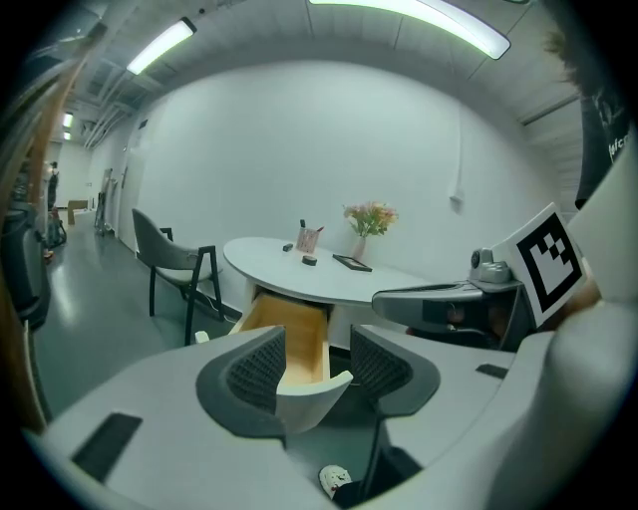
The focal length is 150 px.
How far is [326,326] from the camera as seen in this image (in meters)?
0.419

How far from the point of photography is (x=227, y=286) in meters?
1.063

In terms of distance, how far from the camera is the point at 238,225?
98.1 centimetres

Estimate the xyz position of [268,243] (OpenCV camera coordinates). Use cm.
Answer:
(-21.5, -3.9, 63.5)

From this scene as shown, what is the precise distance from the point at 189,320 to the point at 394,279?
1184 mm

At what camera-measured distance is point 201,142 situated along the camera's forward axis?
931 millimetres

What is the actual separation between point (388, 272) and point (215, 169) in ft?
4.561

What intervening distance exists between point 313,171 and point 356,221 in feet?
1.357

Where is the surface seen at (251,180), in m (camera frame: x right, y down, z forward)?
(-0.454, -0.491, 0.923)

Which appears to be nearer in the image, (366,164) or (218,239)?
(366,164)

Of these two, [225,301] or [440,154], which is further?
[225,301]

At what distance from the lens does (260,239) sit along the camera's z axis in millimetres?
672

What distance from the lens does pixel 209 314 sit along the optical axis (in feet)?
3.555

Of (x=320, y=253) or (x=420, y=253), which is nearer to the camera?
(x=320, y=253)

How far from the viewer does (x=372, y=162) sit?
0.806 metres

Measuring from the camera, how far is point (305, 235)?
25.32 inches

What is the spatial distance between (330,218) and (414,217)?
520 millimetres
